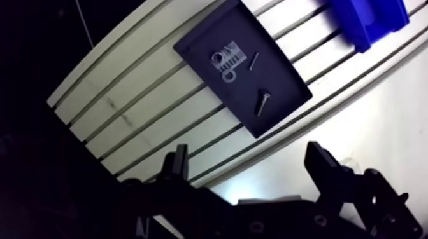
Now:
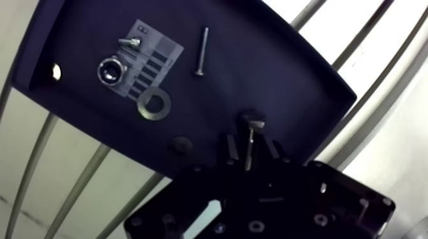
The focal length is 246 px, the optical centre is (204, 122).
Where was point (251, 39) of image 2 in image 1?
[273, 61]
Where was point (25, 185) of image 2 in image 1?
[136, 99]
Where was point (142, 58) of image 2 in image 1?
[230, 56]
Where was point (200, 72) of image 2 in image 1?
[250, 69]
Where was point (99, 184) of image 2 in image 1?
[185, 107]
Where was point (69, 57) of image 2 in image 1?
[199, 45]
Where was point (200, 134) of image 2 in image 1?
[242, 94]
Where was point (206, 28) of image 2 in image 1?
[257, 52]
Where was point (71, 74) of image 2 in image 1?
[197, 53]
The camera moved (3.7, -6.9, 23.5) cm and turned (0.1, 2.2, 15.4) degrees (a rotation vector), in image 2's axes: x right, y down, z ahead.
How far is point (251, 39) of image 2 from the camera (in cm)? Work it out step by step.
Same point in image 1: (273, 61)
Lens distortion: too large to triangulate
Depth by eye: about 15.5 cm
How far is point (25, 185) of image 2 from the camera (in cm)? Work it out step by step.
Same point in image 1: (136, 99)
Lens distortion: too large to triangulate
Depth by eye: about 19.5 cm
